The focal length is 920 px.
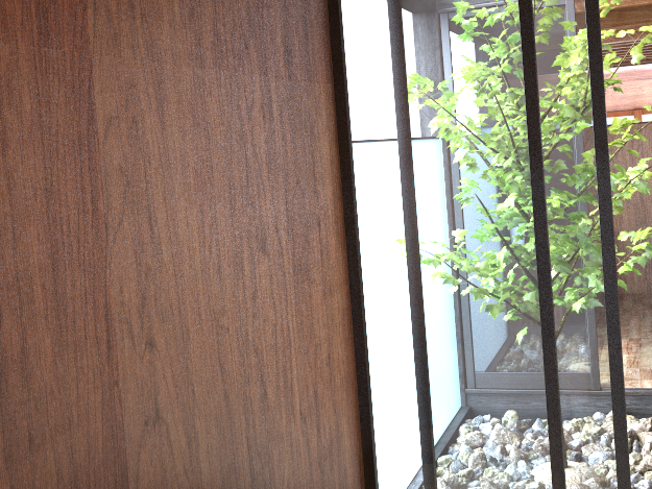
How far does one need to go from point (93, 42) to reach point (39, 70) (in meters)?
0.22

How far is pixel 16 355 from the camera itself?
68.6 inches

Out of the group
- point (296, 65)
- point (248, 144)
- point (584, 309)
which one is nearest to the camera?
point (248, 144)

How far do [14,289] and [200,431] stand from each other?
33.1 inches

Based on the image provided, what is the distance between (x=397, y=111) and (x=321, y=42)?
1.28 feet

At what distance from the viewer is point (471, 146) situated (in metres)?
3.44

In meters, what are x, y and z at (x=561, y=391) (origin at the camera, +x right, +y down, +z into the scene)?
(0.87, 0.54, 3.49)

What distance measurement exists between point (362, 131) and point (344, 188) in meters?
0.23

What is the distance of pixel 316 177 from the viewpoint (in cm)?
334

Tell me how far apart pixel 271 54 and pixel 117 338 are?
127cm

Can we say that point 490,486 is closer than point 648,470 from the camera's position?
Yes

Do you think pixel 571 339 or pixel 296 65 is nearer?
pixel 296 65

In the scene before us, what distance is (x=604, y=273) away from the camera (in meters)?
3.37

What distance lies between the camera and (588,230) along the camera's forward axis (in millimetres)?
3386

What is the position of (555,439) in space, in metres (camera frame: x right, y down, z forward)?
(0.84, 0.71, 3.45)

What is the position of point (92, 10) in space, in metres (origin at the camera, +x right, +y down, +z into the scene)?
(-0.52, -0.52, 2.01)

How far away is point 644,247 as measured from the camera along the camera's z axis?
390cm

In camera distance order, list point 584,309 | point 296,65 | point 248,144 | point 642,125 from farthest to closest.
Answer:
1. point 642,125
2. point 584,309
3. point 296,65
4. point 248,144

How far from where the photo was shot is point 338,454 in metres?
3.44

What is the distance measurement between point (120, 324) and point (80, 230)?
0.26 m

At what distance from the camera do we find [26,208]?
5.84 ft

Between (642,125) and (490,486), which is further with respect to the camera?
(642,125)

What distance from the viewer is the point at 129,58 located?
216 centimetres
